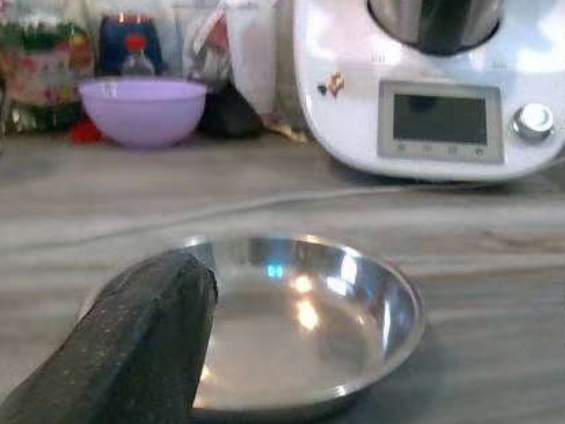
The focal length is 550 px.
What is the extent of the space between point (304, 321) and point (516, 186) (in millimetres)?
370

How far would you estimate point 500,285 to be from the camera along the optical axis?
34.8 centimetres

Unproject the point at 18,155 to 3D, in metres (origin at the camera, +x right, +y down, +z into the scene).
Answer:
(-0.280, -0.060, 0.616)

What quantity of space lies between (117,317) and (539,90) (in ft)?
1.852

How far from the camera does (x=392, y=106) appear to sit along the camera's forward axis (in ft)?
1.799

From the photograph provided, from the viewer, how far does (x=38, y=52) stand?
667mm

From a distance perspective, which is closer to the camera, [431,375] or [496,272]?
[431,375]

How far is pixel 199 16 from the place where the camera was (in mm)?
735

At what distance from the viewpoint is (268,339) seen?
0.284 metres

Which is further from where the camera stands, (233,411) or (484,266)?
(484,266)

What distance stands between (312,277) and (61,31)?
52.5 centimetres

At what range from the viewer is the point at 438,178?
20.63 inches

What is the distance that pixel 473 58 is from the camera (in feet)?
1.845

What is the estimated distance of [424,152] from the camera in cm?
52.9

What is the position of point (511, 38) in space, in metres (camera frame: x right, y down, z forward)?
(0.241, -0.183, 0.569)

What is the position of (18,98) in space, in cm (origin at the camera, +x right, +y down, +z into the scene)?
(-30.9, -13.3, 68.5)

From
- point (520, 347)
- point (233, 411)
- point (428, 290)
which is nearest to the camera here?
point (233, 411)

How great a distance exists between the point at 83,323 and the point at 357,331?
21.9 cm

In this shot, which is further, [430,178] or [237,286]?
[430,178]

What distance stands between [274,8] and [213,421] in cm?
61.0

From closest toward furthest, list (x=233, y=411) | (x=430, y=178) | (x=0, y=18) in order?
(x=233, y=411), (x=430, y=178), (x=0, y=18)

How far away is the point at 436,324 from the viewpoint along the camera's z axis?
0.982 ft

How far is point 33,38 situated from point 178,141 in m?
0.195
